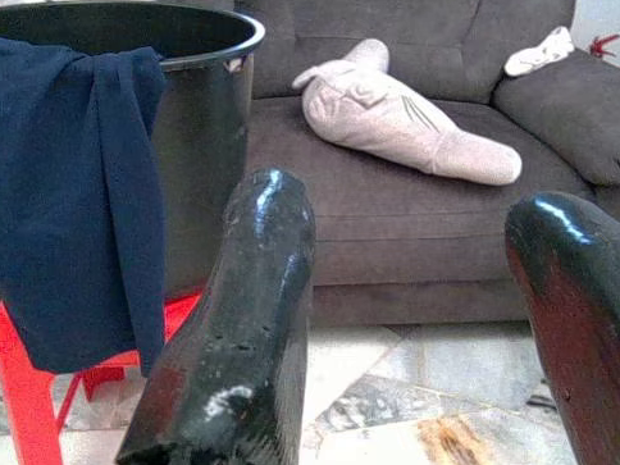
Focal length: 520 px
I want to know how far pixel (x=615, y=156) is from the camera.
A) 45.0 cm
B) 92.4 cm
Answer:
B) 92.4 cm
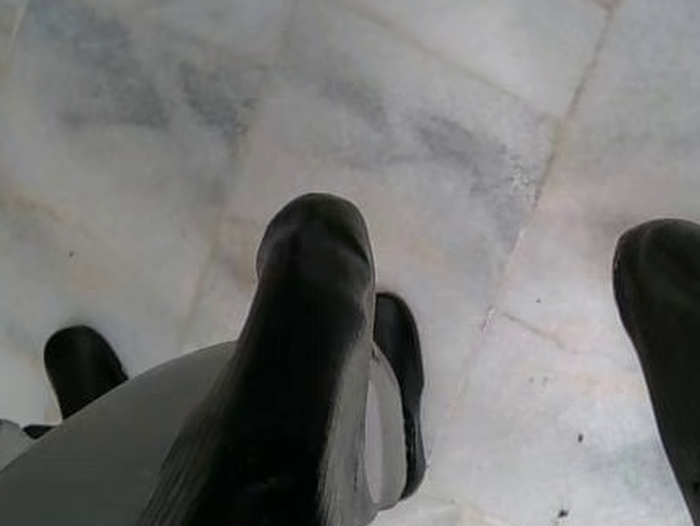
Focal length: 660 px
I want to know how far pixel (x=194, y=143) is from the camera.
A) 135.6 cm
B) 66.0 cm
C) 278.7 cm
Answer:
B) 66.0 cm
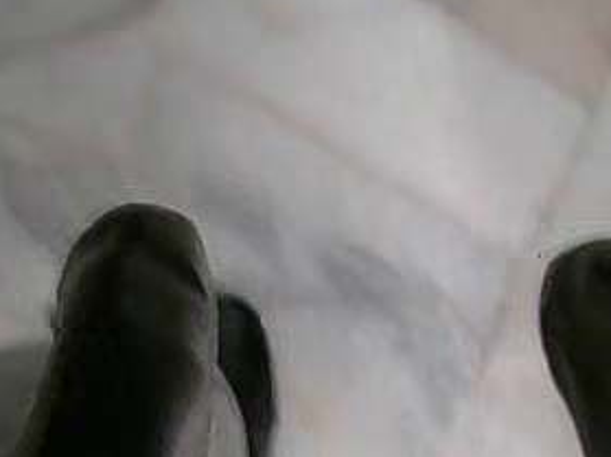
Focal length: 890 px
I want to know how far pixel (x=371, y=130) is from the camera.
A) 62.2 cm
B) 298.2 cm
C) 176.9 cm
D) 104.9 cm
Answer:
A) 62.2 cm
